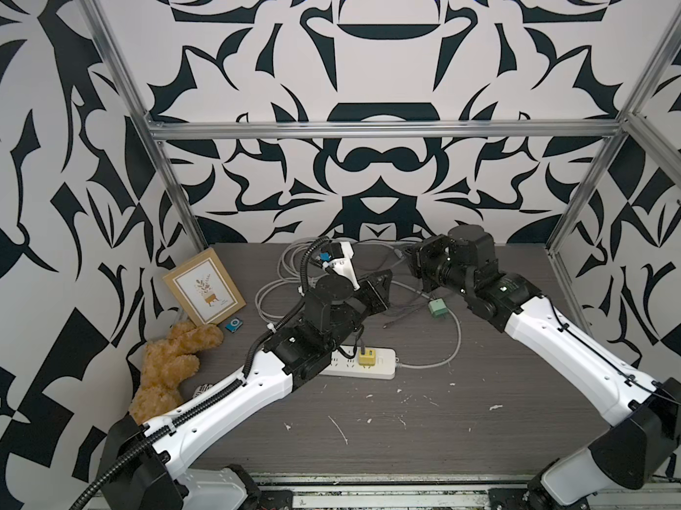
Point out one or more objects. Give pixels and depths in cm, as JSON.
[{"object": "wooden picture frame", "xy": [201, 286], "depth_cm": 98.5}]
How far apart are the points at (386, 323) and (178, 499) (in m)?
0.693
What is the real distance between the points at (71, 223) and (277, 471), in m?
0.651
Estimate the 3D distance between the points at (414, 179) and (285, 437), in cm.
77.0
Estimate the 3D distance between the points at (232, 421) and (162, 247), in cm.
74.7
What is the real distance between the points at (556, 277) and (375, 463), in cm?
81.7
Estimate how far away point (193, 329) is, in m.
0.967
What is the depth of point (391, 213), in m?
1.169
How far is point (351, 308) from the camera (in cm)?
52.7
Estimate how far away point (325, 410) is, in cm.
89.4
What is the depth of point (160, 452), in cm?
40.8
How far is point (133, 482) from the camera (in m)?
0.394
